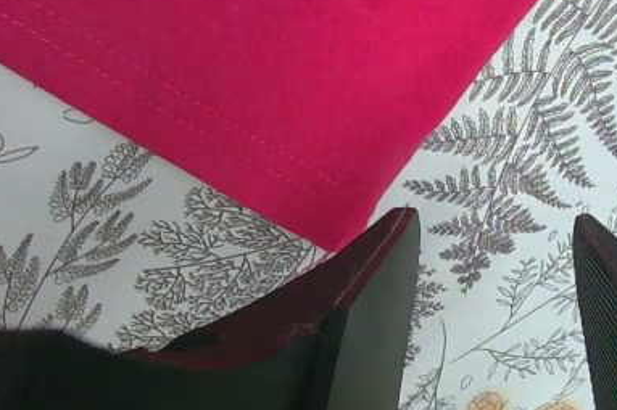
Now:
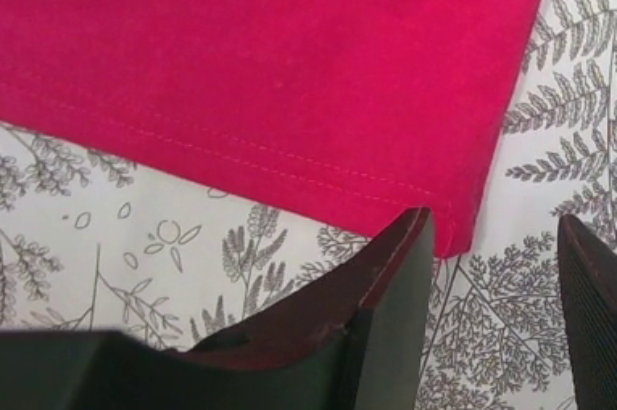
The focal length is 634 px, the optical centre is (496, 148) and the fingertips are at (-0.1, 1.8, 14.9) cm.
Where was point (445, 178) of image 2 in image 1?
[356, 174]
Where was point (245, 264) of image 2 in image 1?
[81, 205]
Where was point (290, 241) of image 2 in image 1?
[150, 193]
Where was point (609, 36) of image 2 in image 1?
[535, 93]
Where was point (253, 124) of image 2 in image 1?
[165, 57]
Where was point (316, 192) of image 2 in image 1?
[211, 150]
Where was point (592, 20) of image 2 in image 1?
[527, 74]
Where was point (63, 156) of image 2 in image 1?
out of view
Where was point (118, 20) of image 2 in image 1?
out of view
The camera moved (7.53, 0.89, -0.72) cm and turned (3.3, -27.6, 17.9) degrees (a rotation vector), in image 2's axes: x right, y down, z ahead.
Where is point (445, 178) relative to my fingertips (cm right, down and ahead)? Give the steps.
Same point in image 1: (356, 174)
Lens distortion: small
Corrected for the turn = (356, 174) rotated by (-3.3, 27.6, -17.9) degrees = (684, 205)
Shift in x = 684 - 445 = 239 px
Pixels from centre = 684 - 496 = 188 px
Depth = (focal length × move right - pixels from centre × move ahead) / shift = (634 × 7.53 - 188 × (-0.72)) / 239 = (4774.02 - (-135.36)) / 239 = 4909.38 / 239 = 20.5 cm
Right of the camera = (x - centre x) × depth / focal length = (445 - 496) × 20.5 / 634 = -1.6 cm
Down from the camera = (y - centre y) × depth / focal length = (178 - 148) × 20.5 / 634 = 1.0 cm
Offset = (right, down, depth) - fingertips = (-1.6, 1.0, 20.5) - (-0.1, 1.8, 14.9) = (-1.5, -0.8, 5.6) cm
Between the fingers? no
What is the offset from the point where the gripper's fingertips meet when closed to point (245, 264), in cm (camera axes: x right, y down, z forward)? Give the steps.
Same point in image 1: (81, 205)
Lens distortion: small
Corrected for the turn = (81, 205) rotated by (-3.3, 27.6, -17.9) degrees = (463, 294)
Shift in x = 463 - 245 = 218 px
Pixels from centre = 463 - 496 = -33 px
Depth = (focal length × move right - pixels from centre × move ahead) / shift = (634 × 7.53 - (-33) × (-0.72)) / 218 = (4774.02 - 23.76) / 218 = 4750.26 / 218 = 21.8 cm
Right of the camera = (x - centre x) × depth / focal length = (245 - 496) × 21.8 / 634 = -8.6 cm
Down from the camera = (y - centre y) × depth / focal length = (264 - 148) × 21.8 / 634 = 4.0 cm
Offset = (right, down, depth) - fingertips = (-8.6, 4.0, 21.8) - (-0.1, 1.8, 14.9) = (-8.5, 2.2, 6.9) cm
Between the fingers? no
